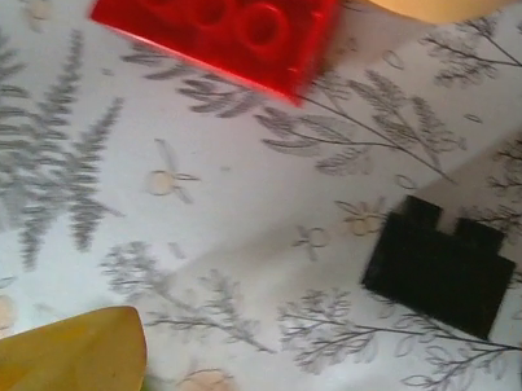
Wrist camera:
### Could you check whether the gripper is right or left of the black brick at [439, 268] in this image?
Left

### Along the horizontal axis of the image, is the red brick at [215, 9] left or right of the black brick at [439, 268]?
Left

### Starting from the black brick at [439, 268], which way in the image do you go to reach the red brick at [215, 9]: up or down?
Up

